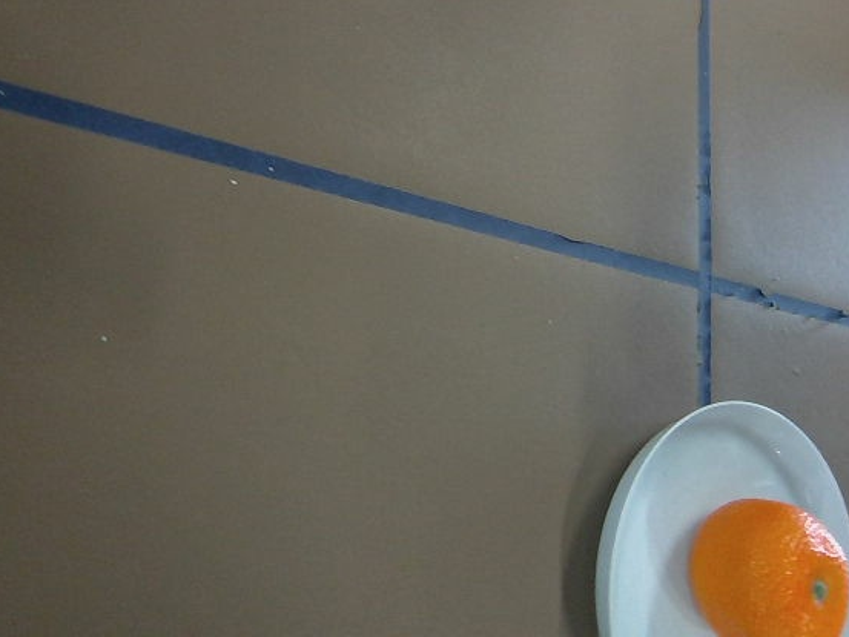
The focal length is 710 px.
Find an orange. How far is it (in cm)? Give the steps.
Location: (769, 570)
Edge pixels: (688, 567), (848, 567)
Size in pixels = 848 − 688 = 160 px
Actual size ≈ 7.7 cm
Distance = focal length × actual size / size in pixels = 710 × 7.7 / 160 = 34.2 cm
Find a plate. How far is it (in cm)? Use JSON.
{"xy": [648, 545], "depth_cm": 35.7}
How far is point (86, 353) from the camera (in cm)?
25.1
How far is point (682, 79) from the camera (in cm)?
42.8
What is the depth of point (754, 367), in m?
0.421
